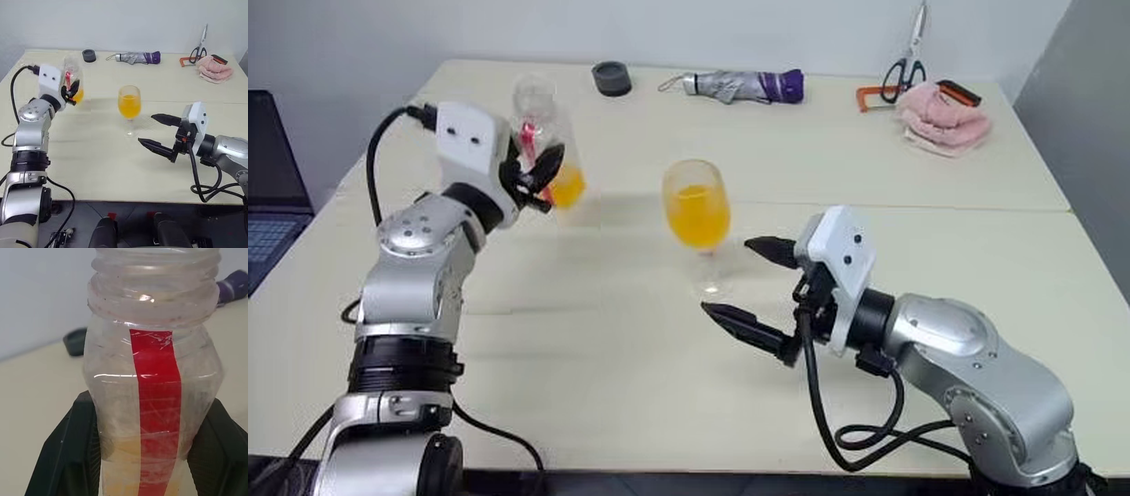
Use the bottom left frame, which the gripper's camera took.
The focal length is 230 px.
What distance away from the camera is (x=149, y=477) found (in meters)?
0.08

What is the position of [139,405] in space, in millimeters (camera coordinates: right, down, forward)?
(4, 9, 65)

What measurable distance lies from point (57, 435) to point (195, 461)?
44mm

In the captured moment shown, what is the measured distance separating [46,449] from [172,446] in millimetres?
36

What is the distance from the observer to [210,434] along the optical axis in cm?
6.5

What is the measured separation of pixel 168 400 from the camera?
6.3 cm

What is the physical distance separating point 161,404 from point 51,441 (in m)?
0.03

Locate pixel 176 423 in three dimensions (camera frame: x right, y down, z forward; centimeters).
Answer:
(1.5, 1.5, 6.6)

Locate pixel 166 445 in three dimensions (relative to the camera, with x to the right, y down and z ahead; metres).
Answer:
(0.013, 0.022, 0.069)

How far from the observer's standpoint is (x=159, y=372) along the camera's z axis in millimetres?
65

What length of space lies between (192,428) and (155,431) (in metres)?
0.01

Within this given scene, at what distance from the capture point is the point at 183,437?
0.226 ft

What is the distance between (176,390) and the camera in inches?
2.45

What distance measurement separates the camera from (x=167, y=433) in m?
0.07

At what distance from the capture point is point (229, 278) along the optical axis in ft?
1.55

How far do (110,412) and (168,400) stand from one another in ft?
0.06

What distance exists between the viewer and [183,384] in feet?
0.20
